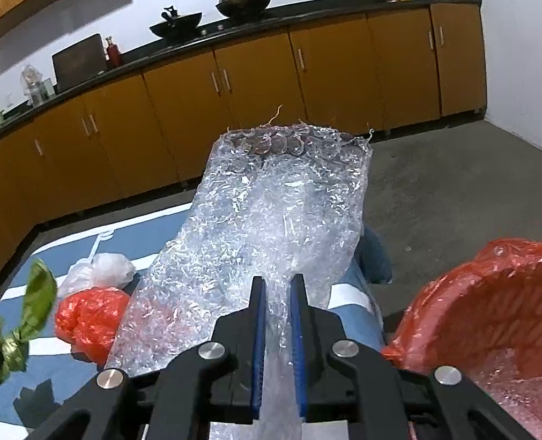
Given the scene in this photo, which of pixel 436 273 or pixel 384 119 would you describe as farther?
pixel 384 119

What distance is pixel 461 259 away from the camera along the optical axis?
0.902 meters

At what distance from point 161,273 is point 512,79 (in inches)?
75.88

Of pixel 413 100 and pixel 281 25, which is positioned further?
pixel 413 100

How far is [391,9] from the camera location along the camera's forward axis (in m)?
1.341

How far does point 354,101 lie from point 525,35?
101.1 centimetres

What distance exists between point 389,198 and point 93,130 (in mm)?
1499

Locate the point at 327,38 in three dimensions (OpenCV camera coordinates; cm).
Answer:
(27.2, -87.1, 141.1)

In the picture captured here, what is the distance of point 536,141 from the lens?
1.270m

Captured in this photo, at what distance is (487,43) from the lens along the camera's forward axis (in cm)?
138.3

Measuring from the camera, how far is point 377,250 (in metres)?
0.633

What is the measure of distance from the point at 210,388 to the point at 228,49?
5.230ft

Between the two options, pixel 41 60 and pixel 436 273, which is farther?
pixel 41 60

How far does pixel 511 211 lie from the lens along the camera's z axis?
99.2cm

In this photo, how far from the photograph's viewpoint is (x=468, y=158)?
1381mm

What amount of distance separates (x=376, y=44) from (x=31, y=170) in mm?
2072

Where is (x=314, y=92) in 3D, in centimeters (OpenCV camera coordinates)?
(21.5, -63.0, 155.3)

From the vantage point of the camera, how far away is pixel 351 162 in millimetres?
146

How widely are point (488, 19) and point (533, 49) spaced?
1.242 ft

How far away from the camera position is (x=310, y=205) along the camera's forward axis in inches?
5.39

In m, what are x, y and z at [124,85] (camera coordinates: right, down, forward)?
(-0.739, -0.662, 1.441)

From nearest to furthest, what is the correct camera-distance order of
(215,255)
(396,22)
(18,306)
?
(215,255)
(18,306)
(396,22)

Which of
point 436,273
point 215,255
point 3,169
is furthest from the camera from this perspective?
point 3,169
